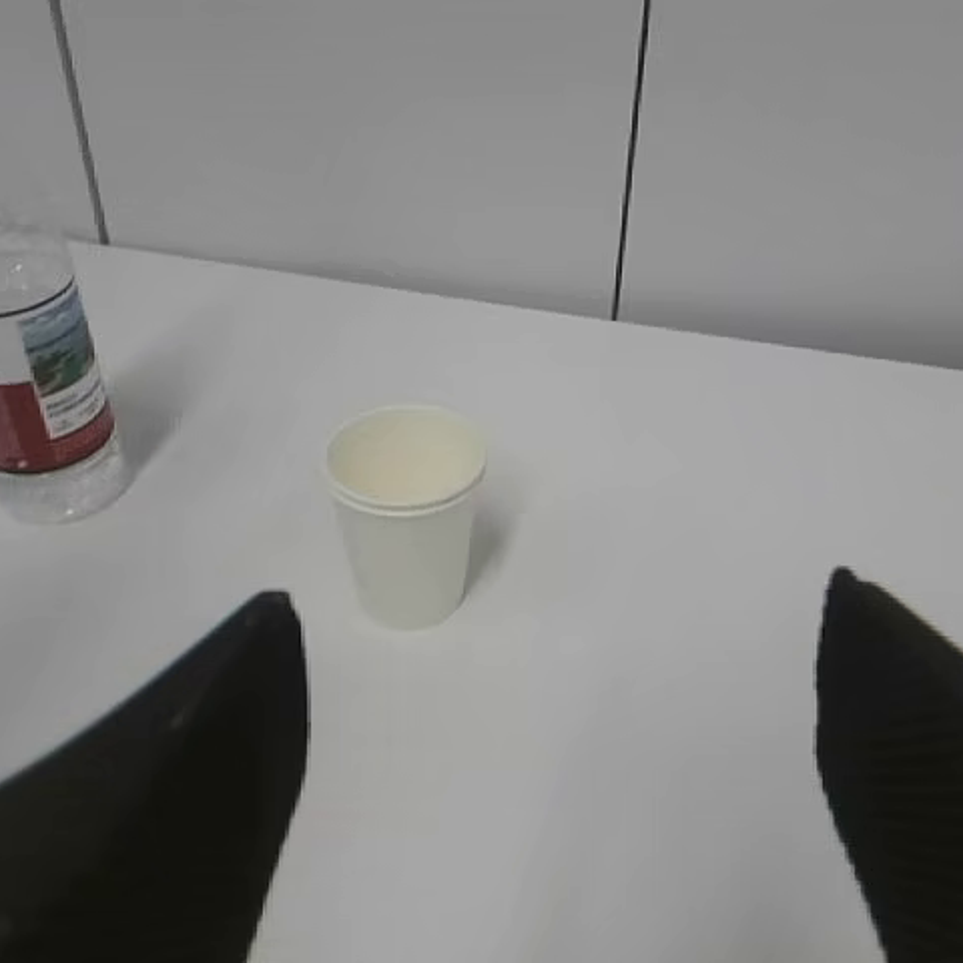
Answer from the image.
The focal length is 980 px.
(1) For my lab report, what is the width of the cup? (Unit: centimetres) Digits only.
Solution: 6.4
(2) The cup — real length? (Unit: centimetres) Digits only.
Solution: 10.8
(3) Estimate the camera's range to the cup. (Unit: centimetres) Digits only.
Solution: 42.0
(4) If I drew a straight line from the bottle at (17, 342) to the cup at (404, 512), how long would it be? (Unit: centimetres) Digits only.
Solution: 20.2
